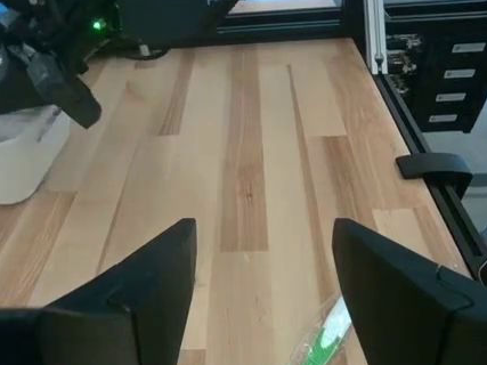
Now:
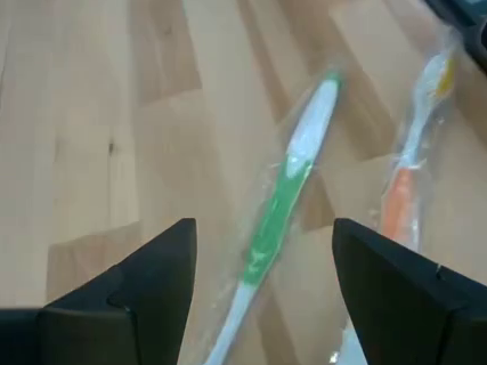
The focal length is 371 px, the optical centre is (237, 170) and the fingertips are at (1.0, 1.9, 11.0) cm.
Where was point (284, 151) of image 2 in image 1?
[321, 324]
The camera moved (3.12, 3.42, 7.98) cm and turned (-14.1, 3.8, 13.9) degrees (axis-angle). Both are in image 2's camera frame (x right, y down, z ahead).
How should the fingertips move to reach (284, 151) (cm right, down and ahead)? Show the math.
In image 1: (321, 324)
Lens distortion: small
With the camera's turn undone = (321, 324) rotated by (14.1, -3.8, -13.9) degrees = (313, 205)
Parallax in y = 205 − 151 = 54 px
Pixels from centre = 205 − 170 = 35 px
Depth = (focal length × move down − pixels from centre × move ahead) / parallax = (371 × 3.42 − 35 × 7.98) / 54 = (1268.82 − 279.3) / 54 = 989.52 / 54 = 18.3 cm
Right of the camera = (x − centre x) × depth / focal length = (284 − 237) × 18.3 / 371 = 2.3 cm
Down from the camera = (y − centre y) × depth / focal length = (151 − 170) × 18.3 / 371 = -0.9 cm
Offset = (right, down, depth) − fingertips = (2.3, -0.9, 18.3) − (1.0, 1.9, 11.0) = (1.3, -2.8, 7.3) cm
Between the fingers? no
